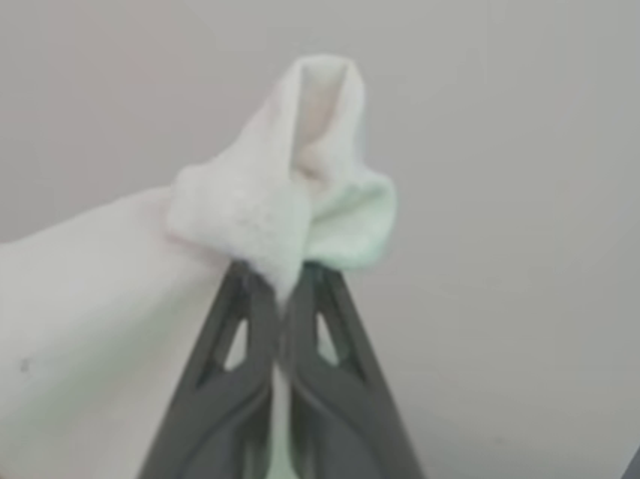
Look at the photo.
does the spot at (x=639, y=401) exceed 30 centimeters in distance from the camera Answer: Yes.
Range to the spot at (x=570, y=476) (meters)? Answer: About 0.660 meters.
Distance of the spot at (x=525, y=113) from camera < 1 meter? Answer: Yes.
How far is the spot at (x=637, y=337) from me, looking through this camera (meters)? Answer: 0.563 meters or so.
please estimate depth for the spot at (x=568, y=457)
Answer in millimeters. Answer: Somewhere near 646 millimeters.
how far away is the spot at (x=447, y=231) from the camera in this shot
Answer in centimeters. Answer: Roughly 50.6 centimeters.
